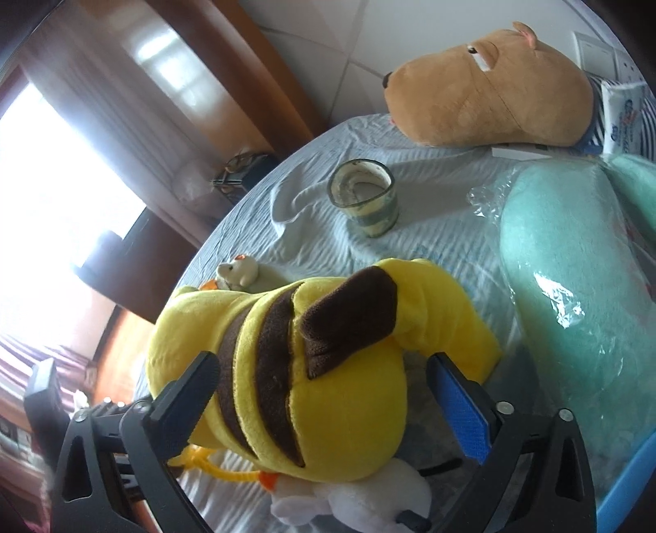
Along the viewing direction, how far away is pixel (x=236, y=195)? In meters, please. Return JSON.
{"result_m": 0.683}

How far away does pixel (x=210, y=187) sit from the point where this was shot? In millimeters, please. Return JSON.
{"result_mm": 1012}

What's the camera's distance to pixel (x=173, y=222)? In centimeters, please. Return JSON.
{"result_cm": 117.6}

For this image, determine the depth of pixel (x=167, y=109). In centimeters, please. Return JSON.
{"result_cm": 93.1}

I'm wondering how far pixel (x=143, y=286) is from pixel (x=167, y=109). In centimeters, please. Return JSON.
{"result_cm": 103.8}

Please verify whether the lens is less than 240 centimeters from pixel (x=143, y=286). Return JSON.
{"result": true}

